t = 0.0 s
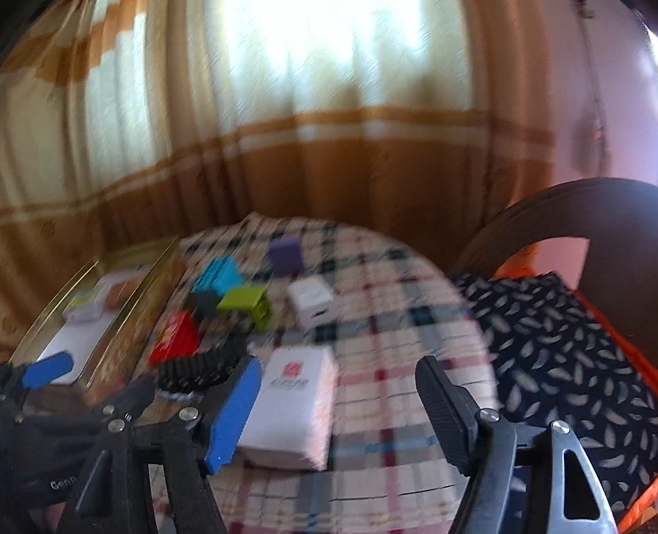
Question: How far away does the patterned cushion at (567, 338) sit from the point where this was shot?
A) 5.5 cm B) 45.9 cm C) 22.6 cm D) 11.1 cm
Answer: C)

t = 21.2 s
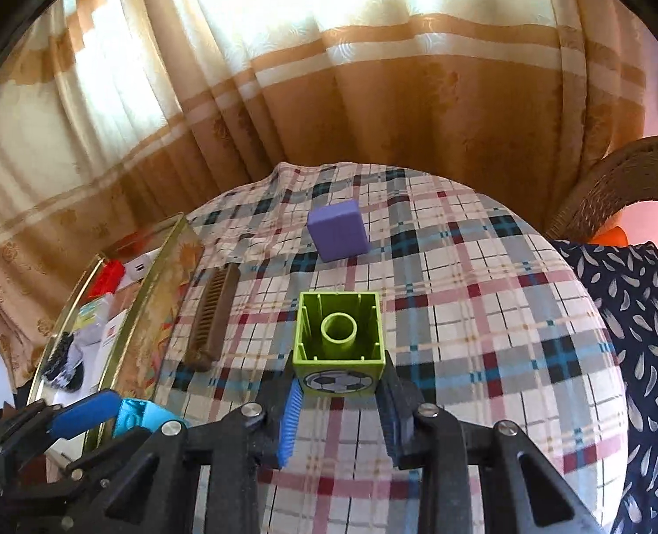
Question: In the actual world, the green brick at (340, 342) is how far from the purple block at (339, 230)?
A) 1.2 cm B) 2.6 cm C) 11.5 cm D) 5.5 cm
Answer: C)

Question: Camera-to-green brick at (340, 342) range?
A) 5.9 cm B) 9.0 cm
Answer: B)

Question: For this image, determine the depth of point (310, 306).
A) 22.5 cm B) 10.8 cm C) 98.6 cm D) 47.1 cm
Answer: B)

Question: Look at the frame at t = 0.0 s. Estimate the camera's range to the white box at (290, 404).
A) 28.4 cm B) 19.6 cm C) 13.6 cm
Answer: C)

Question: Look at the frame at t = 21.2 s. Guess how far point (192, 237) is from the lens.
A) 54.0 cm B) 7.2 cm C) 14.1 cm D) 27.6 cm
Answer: D)

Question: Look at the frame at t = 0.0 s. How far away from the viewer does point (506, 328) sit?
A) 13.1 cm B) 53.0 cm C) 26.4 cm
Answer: C)

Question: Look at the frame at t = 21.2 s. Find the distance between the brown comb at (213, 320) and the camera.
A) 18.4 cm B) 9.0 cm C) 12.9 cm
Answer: A)

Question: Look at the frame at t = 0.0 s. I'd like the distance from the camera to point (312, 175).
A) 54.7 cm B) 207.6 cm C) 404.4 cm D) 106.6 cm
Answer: A)

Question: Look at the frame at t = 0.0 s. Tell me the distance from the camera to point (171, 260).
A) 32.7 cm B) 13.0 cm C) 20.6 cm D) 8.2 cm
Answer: A)

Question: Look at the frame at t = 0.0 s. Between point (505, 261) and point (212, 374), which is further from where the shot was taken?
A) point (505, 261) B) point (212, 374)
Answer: A)

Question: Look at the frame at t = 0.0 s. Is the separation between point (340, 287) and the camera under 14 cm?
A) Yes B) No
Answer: B)

